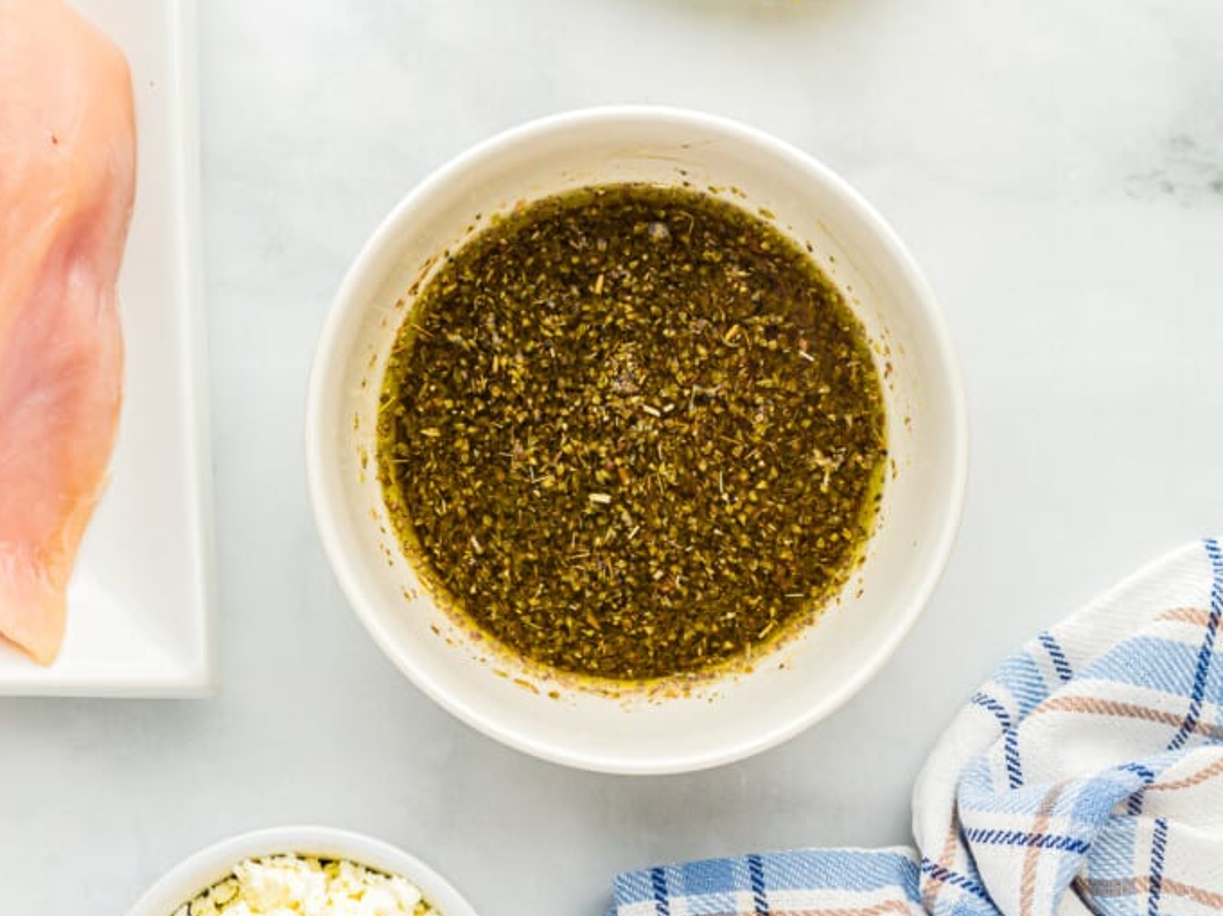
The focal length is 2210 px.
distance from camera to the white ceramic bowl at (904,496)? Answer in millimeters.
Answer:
I'd say 566 mm.
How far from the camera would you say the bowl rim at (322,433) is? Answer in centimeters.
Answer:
The depth is 54.5 cm.
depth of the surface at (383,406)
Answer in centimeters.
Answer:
Somewhere near 57.2 cm.
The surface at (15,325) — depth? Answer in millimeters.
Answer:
Maybe 563 mm.
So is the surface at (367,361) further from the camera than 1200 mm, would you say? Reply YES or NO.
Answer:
NO.
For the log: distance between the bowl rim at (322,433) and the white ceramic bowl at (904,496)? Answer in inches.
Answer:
Estimated: 5.9 in.
